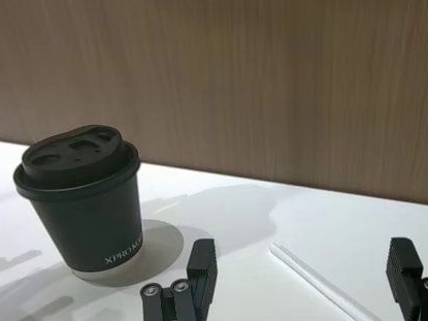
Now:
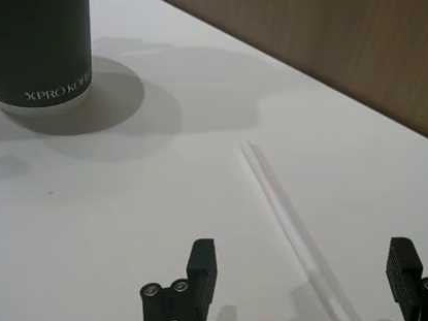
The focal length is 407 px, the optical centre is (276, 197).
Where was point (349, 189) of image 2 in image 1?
[361, 256]
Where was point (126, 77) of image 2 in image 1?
[164, 228]
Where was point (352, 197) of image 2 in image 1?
[366, 261]
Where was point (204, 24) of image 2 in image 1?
[204, 173]
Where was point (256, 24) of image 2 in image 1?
[245, 161]
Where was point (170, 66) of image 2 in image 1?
[193, 210]
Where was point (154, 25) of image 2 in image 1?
[167, 185]
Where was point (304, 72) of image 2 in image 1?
[292, 185]
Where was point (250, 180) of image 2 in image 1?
[287, 272]
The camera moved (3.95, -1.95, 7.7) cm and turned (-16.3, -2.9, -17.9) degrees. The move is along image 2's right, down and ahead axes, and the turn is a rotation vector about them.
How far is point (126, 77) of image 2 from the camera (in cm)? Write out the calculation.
Same point in image 1: (164, 228)
Lens distortion: small
With the camera's turn undone = (164, 228) rotated by (16.3, 2.9, 17.9) degrees = (197, 79)
Shift in x = 197 - 126 = 71 px
Pixels from centre = 197 - 276 = -79 px
Depth = (focal length * move right - pixels from centre * move ahead) / shift = (407 * 3.95 - (-79) * 7.7) / 71 = (1607.65 - (-608.3)) / 71 = 2215.95 / 71 = 31.2 cm
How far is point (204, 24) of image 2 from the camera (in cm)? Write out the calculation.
Same point in image 1: (204, 173)
Lens distortion: small
With the camera's turn undone = (204, 173) rotated by (16.3, 2.9, 17.9) degrees = (251, 34)
Shift in x = 251 - 204 = 47 px
Pixels from centre = 251 - 276 = -25 px
Depth = (focal length * move right - pixels from centre * move ahead) / shift = (407 * 3.95 - (-25) * 7.7) / 47 = (1607.65 - (-192.5)) / 47 = 1800.15 / 47 = 38.3 cm
